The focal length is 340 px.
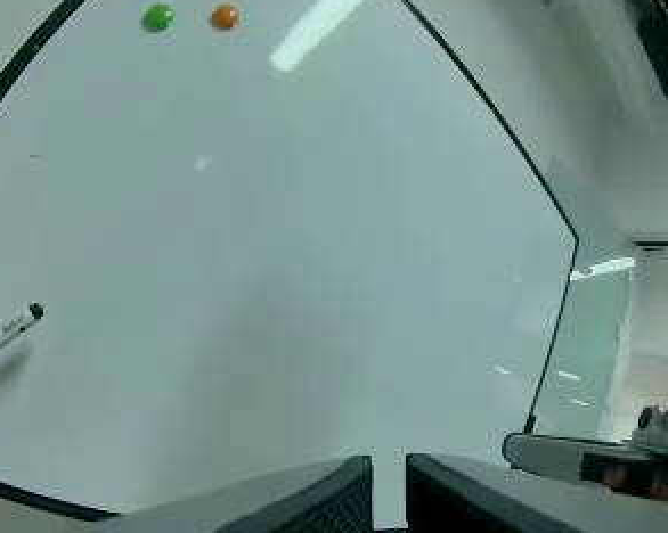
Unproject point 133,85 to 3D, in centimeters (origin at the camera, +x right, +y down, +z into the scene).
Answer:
(-22.5, -20.1, 34.3)

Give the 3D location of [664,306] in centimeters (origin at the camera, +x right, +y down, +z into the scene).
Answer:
(281.6, 30.4, 215.4)

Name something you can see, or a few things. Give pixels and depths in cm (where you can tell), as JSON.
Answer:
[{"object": "marker", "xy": [3, 335]}, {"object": "green magnet", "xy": [160, 17], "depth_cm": 34.2}, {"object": "orange magnet", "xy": [229, 17], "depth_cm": 38.3}, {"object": "whiteboard", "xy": [242, 244], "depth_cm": 41.3}]

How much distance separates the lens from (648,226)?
63.49 inches

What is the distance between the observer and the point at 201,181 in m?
0.387

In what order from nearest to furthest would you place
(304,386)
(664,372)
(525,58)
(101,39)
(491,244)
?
(101,39) < (304,386) < (491,244) < (525,58) < (664,372)

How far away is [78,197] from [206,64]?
208 mm

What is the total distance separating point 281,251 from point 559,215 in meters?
0.820

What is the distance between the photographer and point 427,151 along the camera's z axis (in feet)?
1.864

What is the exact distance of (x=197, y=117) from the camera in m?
0.381

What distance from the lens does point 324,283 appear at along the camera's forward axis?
0.472 metres

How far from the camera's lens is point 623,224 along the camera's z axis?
5.738 feet

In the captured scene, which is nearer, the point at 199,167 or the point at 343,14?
the point at 199,167

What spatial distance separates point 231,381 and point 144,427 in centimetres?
11.4

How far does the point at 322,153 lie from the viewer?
0.465m

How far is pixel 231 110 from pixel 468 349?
1.898ft

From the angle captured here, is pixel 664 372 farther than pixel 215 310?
Yes

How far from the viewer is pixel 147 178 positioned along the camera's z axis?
357 mm
